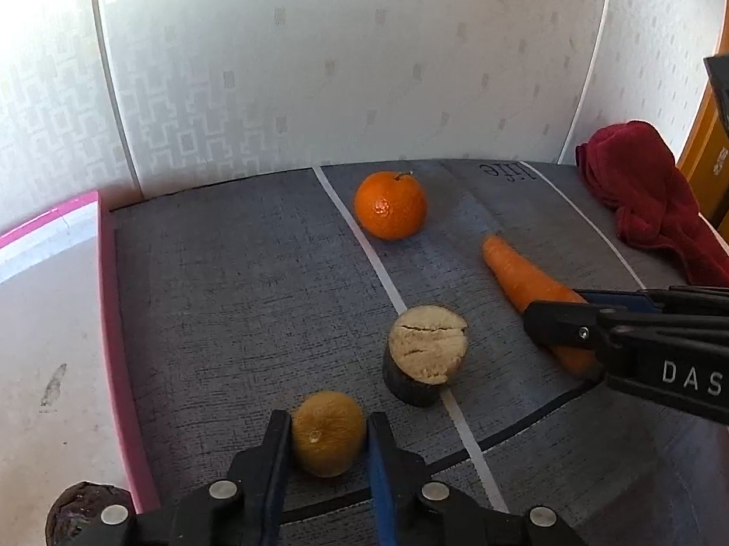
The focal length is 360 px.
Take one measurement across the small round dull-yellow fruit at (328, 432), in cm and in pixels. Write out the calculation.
Actual span ≈ 2.9 cm
Edge pixels: (328, 390), (328, 478)
Span in pixels = 478 − 390 = 88 px
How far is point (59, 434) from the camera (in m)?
0.12
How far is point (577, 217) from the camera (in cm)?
22.5
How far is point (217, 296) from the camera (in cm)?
16.4
